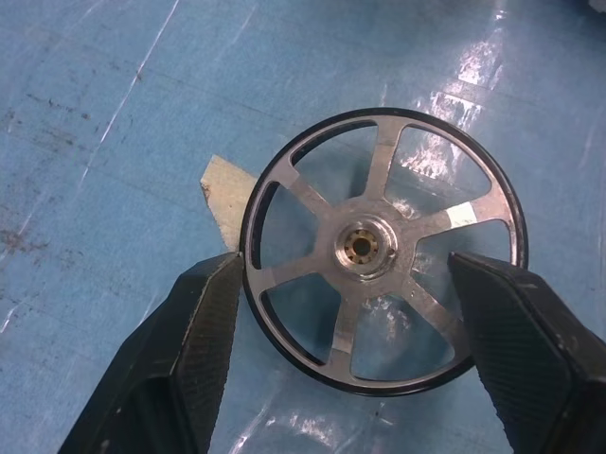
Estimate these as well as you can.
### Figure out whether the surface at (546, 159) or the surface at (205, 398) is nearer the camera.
The surface at (205, 398) is in front.

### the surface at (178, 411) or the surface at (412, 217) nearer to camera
The surface at (178, 411) is closer.

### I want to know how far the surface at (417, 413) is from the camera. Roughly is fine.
13 centimeters from the camera.

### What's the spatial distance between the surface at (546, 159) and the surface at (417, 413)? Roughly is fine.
Roughly 10 centimeters in a straight line.

